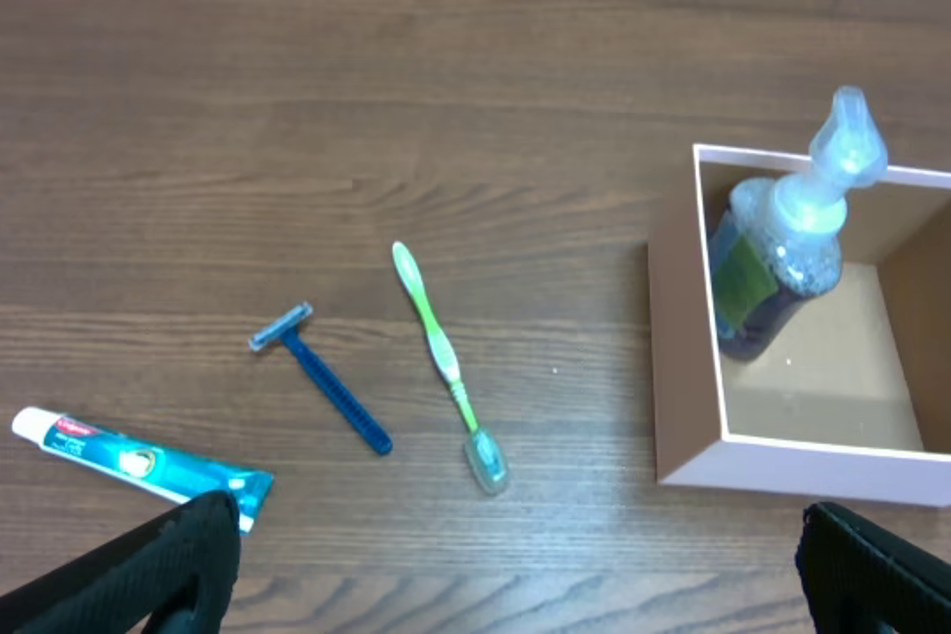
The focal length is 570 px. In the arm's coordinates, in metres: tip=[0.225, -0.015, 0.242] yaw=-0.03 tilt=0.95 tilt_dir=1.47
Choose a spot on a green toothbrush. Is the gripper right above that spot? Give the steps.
Green toothbrush: at (483, 451)
Spot straight below the gripper: (475, 593)
Error right in the picture ~ 0.001 m
Error up in the picture ~ 0.073 m
Picture right, in the arm's axes = (cos(yaw), sin(yaw)) = (cos(-0.03), sin(-0.03)) = (1.000, -0.030)
Picture up, in the arm's axes = (-sin(yaw), cos(yaw)) = (0.030, 1.000)
Move = error right * picture right + error up * picture up = 0.001 * (1.000, -0.030) + 0.073 * (0.030, 1.000) = (0.003, 0.073) m
Target = tip + move = (0.225, -0.015) + (0.003, 0.073) = (0.228, 0.058) m
Distance to move = sqrt(0.003**2 + 0.073**2) = 0.073 m
Lined up (within 0.02 m)? 0.073 >= 0.02, so no
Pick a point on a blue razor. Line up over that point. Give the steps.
Blue razor: at (280, 331)
Spot straight below the gripper: (475, 593)
Error right in the picture ~ -0.131 m
Error up in the picture ~ 0.148 m
Picture right, in the arm's axes = (cos(yaw), sin(yaw)) = (cos(-0.03), sin(-0.03)) = (1.000, -0.030)
Picture up, in the arm's axes = (-sin(yaw), cos(yaw)) = (0.030, 1.000)
Move = error right * picture right + error up * picture up = -0.131 * (1.000, -0.030) + 0.148 * (0.030, 1.000) = (-0.127, 0.152) m
Target = tip + move = (0.225, -0.015) + (-0.127, 0.152) = (0.098, 0.137) m
Distance to move = sqrt((-0.127)**2 + 0.152**2) = 0.198 m
Lined up already (within 0.02 m)? 0.198 >= 0.02, so no
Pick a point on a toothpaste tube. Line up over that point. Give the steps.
Toothpaste tube: at (175, 474)
Spot straight below the gripper: (475, 593)
Error right in the picture ~ -0.169 m
Error up in the picture ~ 0.056 m
Picture right, in the arm's axes = (cos(yaw), sin(yaw)) = (cos(-0.03), sin(-0.03)) = (1.000, -0.030)
Picture up, in the arm's axes = (-sin(yaw), cos(yaw)) = (0.030, 1.000)
Move = error right * picture right + error up * picture up = -0.169 * (1.000, -0.030) + 0.056 * (0.030, 1.000) = (-0.167, 0.061) m
Target = tip + move = (0.225, -0.015) + (-0.167, 0.061) = (0.058, 0.046) m
Distance to move = sqrt((-0.167)**2 + 0.061**2) = 0.178 m
Lined up already (within 0.02 m)? 0.178 >= 0.02, so no
